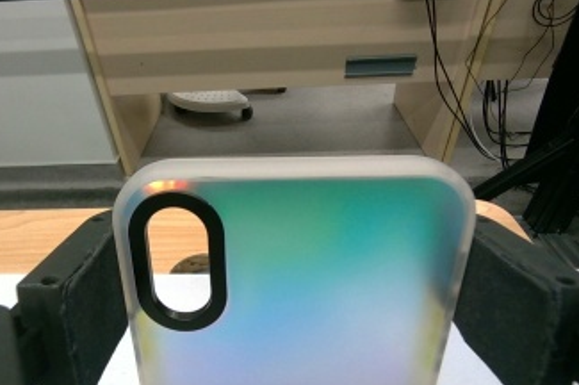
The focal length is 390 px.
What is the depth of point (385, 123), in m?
1.71
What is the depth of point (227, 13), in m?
1.13
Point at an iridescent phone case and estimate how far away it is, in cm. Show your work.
Position in the image: (312, 339)
Opposite edges: (125, 287), (458, 287)
Size in pixels = 458 - 125 = 333 px
Actual size ≈ 6.4 cm
Distance from the camera = focal length × actual size / size in pixels = 390 × 6.4 / 333 = 7.5 cm
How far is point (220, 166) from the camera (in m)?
0.06
